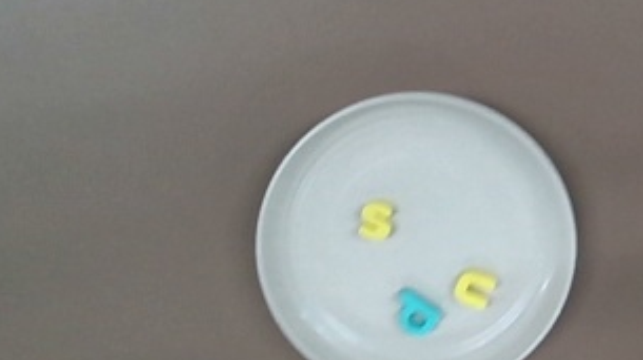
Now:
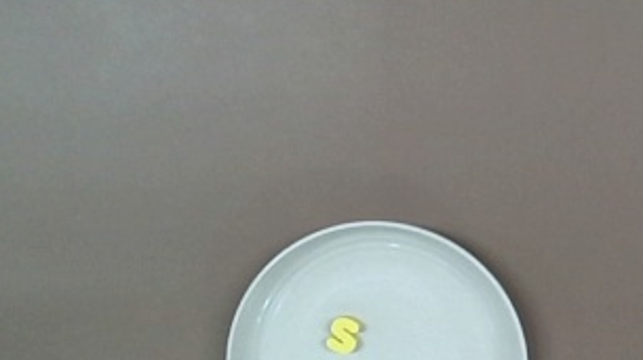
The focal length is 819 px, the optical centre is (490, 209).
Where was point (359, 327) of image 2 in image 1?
[391, 210]
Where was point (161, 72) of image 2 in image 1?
out of view
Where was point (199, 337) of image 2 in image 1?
[221, 246]
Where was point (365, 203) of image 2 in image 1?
[377, 77]
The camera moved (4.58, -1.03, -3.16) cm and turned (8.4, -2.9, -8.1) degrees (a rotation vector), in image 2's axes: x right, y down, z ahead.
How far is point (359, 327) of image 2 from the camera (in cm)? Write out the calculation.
Same point in image 1: (391, 210)
Lens distortion: small
Without the rotation = (391, 210) rotated by (-8.4, 2.9, 8.1) degrees = (424, 319)
Disparity in x = 424 - 359 = 65 px
Pixels from centre = 424 - 490 = -66 px
Depth = (focal length * move right - pixels from centre * move ahead) / disparity = (819 * 4.58 - (-66) * (-3.16)) / 65 = (3751.02 - 208.56) / 65 = 3542.46 / 65 = 54.5 cm
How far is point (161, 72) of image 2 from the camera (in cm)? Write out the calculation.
Same point in image 1: out of view, so can't triangulate
Depth by eye ≈ 54.0 cm
